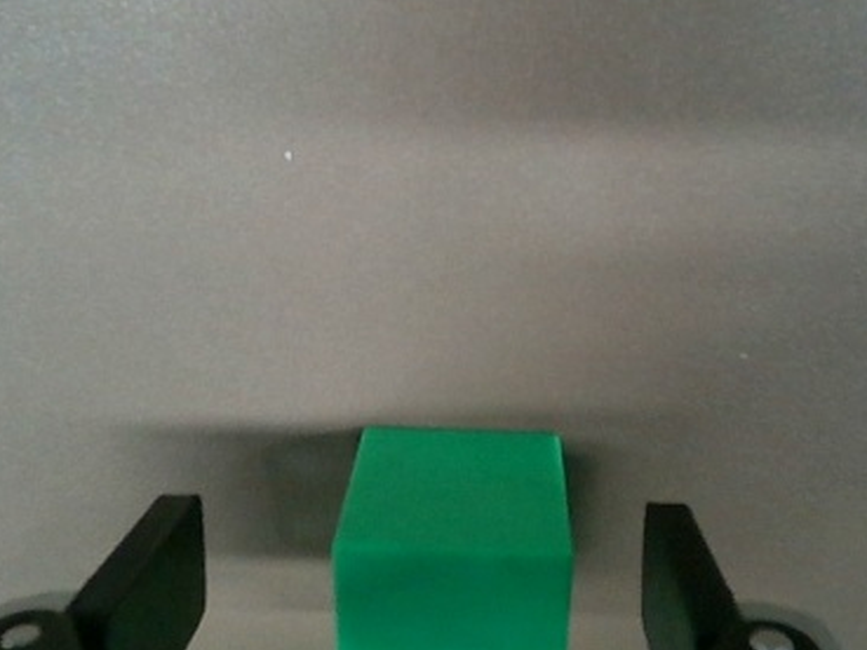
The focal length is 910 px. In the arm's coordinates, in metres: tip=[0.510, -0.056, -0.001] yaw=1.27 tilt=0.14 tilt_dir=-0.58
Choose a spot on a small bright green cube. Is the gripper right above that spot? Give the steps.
Small bright green cube: pixel (447, 613)
Going straight down, the gripper lands at: (422, 572)
Error right in the image ≈ 0.007 m
Error up in the image ≈ 0.016 m, ignoring height (the point only appears below the landing spot because of the viewpoint)
Image right, in the arm's axes = (cos(yaw), sin(yaw)) = (cos(1.27), sin(1.27)) = (0.296, 0.955)
Image up, in the arm's axes = (-sin(yaw), cos(yaw)) = (-0.955, 0.296)
Move = error right × image right + error up × image up = 0.007 × (0.296, 0.955) + 0.016 × (-0.955, 0.296) = (-0.013, 0.011) m
Target = tip + move = (0.510, -0.056) + (-0.013, 0.011) = (0.497, -0.045) m
Distance to move = √((-0.013)² + 0.011²) = 0.017 m
Lined up (within 0.02 m)? 0.017 < 0.02, so yes
